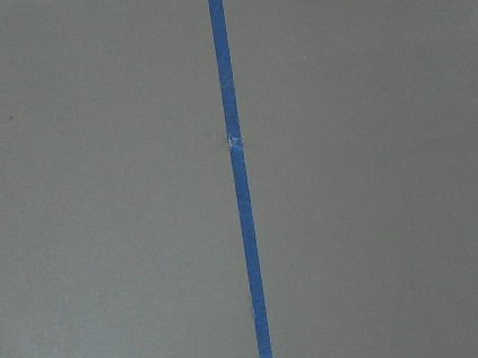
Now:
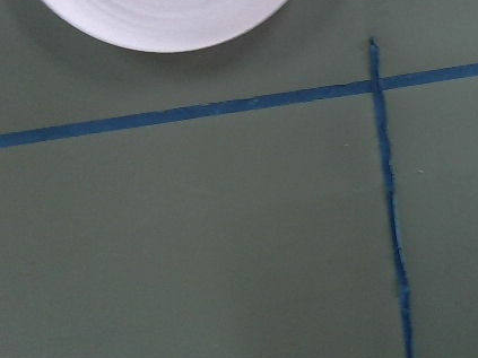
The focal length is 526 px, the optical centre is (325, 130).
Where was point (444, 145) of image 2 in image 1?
out of view
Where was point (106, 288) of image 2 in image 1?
[462, 95]
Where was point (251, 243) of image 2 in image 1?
out of view
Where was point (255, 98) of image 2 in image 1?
out of view
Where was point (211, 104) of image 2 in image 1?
out of view
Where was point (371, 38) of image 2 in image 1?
out of view
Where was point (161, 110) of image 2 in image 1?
out of view
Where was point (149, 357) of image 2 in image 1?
out of view
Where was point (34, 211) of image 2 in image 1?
[396, 13]
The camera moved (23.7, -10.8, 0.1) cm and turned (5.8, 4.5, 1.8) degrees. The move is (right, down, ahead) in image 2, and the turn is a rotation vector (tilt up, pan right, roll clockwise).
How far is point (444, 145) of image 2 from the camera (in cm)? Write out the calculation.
Same point in image 1: out of view, so can't triangulate
Depth ≈ 42.4 cm
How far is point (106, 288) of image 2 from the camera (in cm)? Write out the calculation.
Same point in image 1: (462, 95)
Lens distortion: small
Corrected for the turn = (462, 95) rotated by (-5.8, -4.5, -1.8) degrees = (418, 145)
Disparity in x = 418 - 106 = 312 px
Pixels from centre = 418 - 325 = 93 px
Depth = (focal length · move right - pixels from centre · move ahead) / disparity = (526 · 23.7 - 93 · 0.1) / 312 = (12466.2 - 9.3) / 312 = 12456.9 / 312 = 39.9 cm
